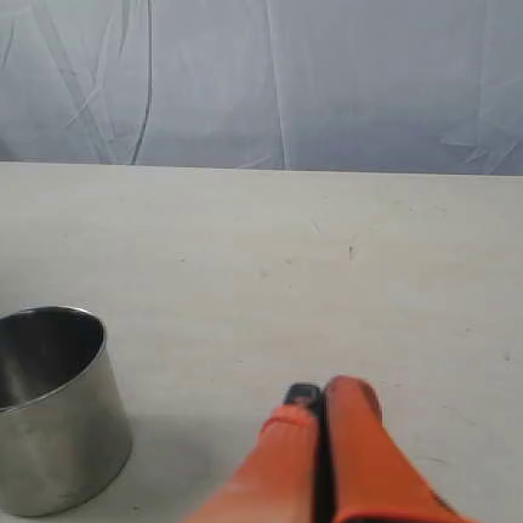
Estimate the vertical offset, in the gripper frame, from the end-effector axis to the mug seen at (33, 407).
3 in down
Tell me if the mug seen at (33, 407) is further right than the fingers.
No
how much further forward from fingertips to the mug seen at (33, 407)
About 5 in
